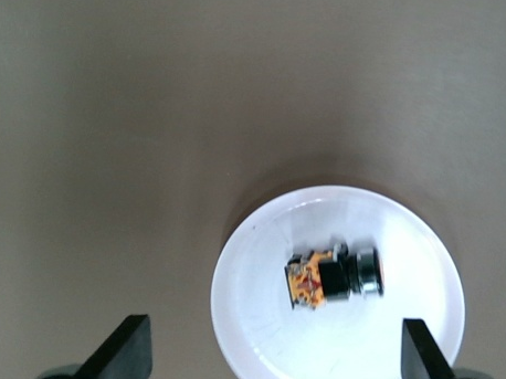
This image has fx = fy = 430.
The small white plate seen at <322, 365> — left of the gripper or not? No
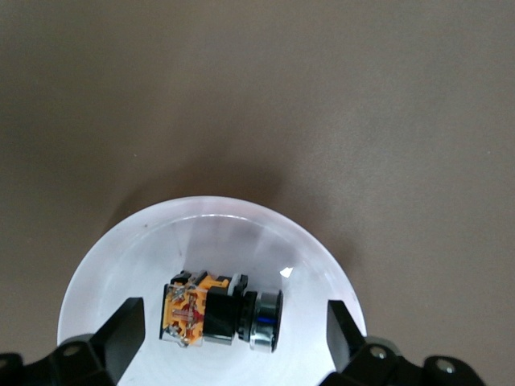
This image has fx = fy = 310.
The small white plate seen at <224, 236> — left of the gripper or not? Yes
